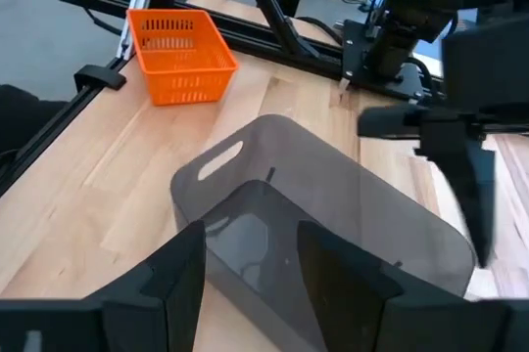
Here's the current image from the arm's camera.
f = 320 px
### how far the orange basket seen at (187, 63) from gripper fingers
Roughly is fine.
~41 cm.

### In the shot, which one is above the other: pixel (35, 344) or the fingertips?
The fingertips.

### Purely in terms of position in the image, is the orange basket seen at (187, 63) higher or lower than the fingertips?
Higher.

